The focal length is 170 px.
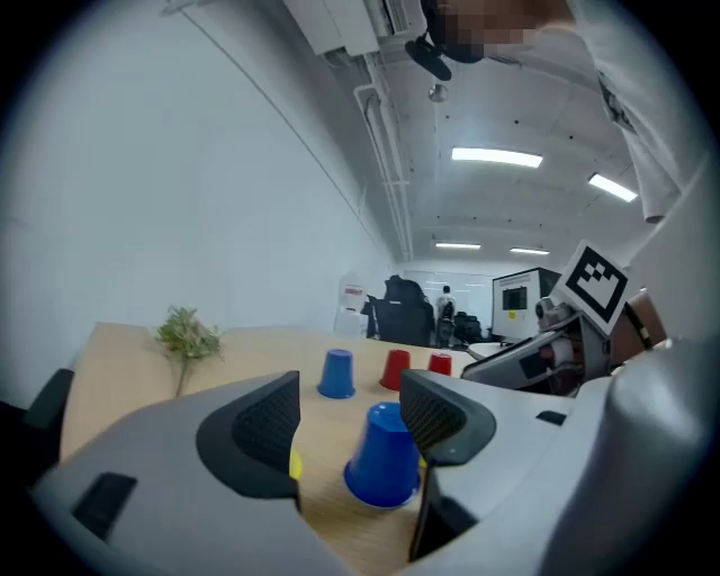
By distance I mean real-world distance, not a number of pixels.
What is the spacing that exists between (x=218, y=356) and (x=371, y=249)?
112.05 inches

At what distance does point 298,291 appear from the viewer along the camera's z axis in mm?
1244

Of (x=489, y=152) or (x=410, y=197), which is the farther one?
(x=410, y=197)

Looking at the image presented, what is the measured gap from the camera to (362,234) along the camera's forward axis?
2497mm

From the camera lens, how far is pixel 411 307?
115.3 cm

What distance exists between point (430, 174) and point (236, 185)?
3.650 meters

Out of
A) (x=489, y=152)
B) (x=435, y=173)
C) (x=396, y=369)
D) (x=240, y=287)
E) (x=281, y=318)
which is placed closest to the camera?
(x=396, y=369)

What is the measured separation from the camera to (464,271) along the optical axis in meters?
4.967

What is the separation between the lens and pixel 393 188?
7.754 feet

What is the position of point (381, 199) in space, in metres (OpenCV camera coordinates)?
(0.535, -1.903, 3.406)

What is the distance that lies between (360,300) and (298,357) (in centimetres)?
144.0

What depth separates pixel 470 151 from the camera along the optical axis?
146.5cm

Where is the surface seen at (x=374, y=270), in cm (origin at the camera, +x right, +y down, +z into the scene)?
(31.9, -32.1, 318.7)

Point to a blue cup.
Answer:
(383, 457)

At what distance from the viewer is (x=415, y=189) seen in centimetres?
355.0

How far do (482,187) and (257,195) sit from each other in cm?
432.5

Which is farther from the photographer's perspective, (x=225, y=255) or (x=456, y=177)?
(x=456, y=177)

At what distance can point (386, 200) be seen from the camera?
3737mm
